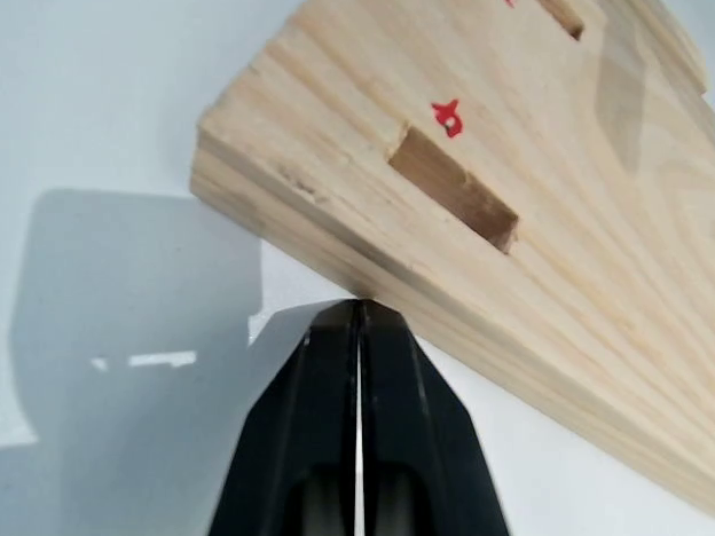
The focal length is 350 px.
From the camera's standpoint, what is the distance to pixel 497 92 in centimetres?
10.7

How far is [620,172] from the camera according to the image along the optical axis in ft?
0.42

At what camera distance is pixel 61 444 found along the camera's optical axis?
7.2 cm

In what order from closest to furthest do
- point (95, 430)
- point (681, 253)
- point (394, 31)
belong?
point (95, 430), point (394, 31), point (681, 253)

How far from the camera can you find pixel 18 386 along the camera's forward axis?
72 mm

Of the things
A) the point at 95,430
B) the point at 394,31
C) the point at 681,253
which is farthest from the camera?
the point at 681,253

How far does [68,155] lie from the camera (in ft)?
0.28

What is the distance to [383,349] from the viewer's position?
0.07 metres

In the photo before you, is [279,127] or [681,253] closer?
[279,127]

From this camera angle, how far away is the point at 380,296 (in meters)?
0.09

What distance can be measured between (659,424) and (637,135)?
0.353 feet

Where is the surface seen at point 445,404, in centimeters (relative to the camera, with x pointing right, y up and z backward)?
(1.6, -2.6, -6.4)

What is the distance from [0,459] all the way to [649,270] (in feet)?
0.62

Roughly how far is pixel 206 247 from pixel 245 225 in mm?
12

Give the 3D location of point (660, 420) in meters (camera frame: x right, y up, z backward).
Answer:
(0.095, -0.048, -0.106)

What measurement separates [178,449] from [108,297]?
3.9 cm

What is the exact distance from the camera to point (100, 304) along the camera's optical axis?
80 millimetres

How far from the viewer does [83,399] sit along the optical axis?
75 millimetres

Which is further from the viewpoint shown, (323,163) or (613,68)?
(613,68)

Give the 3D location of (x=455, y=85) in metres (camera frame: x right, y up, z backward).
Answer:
(0.027, 0.051, -0.101)

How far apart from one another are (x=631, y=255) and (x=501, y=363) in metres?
0.07

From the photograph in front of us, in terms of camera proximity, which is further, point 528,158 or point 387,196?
point 528,158

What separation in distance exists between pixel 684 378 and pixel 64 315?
18.5 cm
